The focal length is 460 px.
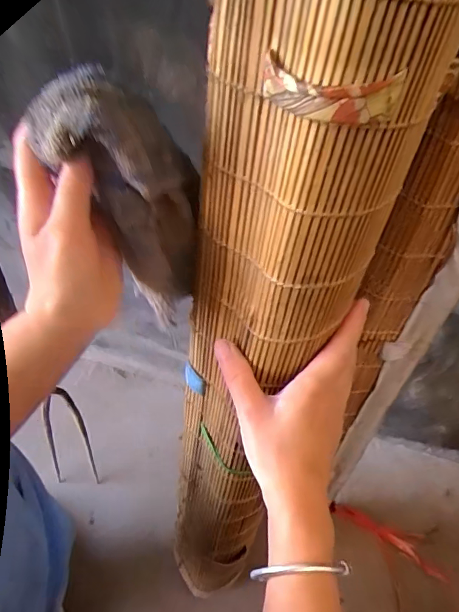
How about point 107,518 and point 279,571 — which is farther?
point 107,518

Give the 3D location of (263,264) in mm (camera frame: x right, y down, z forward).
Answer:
(22, -26, 289)

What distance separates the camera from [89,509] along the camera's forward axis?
0.825m

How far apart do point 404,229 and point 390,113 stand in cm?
16.8

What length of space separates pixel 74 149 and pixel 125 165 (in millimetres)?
29

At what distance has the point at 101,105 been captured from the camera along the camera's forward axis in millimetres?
246

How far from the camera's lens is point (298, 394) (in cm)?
32.2

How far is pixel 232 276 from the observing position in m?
0.321

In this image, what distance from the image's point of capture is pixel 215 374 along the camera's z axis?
39.7 cm

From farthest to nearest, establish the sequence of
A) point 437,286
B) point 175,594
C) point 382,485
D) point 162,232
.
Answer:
point 382,485 → point 175,594 → point 437,286 → point 162,232

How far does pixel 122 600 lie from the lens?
0.730m

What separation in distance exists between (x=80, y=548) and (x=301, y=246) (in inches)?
29.16

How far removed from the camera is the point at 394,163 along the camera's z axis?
0.242 m

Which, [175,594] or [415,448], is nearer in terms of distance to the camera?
[175,594]

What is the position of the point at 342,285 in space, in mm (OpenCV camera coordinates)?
(73, -13, 295)

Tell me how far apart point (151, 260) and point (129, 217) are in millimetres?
43

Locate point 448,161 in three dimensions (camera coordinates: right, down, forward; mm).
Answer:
(153, -101, 318)

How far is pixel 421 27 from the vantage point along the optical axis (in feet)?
0.638

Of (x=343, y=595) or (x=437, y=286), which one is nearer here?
(x=437, y=286)

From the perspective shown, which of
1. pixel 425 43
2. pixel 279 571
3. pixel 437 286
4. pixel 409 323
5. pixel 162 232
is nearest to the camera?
pixel 425 43

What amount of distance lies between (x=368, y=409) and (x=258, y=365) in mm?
269

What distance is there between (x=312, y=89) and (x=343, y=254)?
0.100m

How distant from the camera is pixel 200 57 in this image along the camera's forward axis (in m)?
0.379
